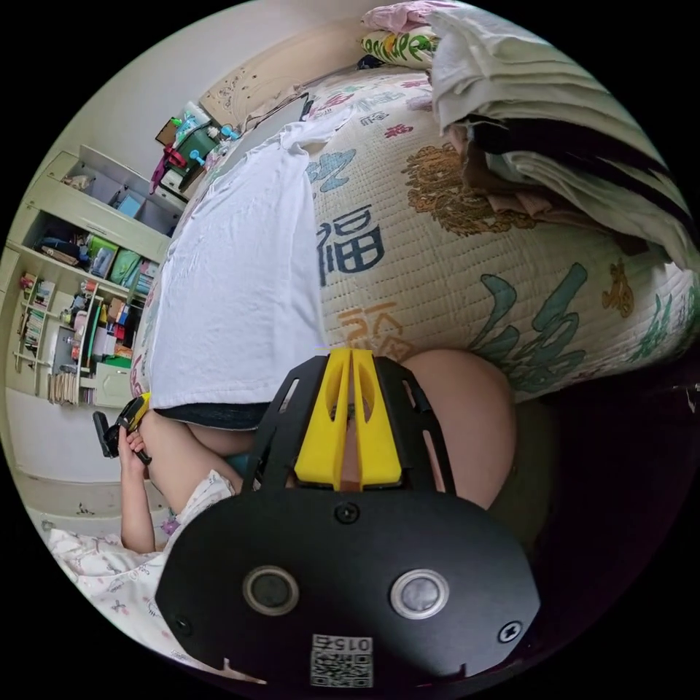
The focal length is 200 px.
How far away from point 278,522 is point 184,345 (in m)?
0.404

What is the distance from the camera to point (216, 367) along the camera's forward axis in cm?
25.0

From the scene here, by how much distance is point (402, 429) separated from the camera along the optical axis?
7.1 centimetres

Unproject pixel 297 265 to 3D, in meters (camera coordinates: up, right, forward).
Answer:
(0.105, -0.059, 0.224)

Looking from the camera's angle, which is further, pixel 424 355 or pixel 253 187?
pixel 253 187

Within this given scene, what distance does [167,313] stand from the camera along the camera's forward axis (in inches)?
16.26

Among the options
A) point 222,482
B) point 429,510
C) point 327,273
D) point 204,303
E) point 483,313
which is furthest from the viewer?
point 222,482

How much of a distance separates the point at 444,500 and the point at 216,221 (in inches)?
24.01

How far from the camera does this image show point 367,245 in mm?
199

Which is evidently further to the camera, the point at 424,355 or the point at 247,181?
the point at 247,181

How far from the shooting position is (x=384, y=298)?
0.188 meters

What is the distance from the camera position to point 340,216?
223 millimetres

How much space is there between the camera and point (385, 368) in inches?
3.94

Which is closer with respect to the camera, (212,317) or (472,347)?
(472,347)

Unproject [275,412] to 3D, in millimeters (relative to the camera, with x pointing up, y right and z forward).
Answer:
(-24, -30, 79)

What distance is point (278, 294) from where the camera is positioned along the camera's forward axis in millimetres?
223

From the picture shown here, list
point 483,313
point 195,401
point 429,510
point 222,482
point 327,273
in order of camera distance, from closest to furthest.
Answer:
1. point 429,510
2. point 483,313
3. point 327,273
4. point 195,401
5. point 222,482

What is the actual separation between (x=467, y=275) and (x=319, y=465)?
0.606 feet

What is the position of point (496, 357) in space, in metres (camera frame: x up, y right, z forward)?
(-0.003, 0.148, 0.172)

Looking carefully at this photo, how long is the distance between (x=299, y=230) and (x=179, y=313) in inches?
13.64

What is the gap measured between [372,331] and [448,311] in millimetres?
75

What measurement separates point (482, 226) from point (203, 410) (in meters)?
0.419

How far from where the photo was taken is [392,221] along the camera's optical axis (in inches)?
7.48
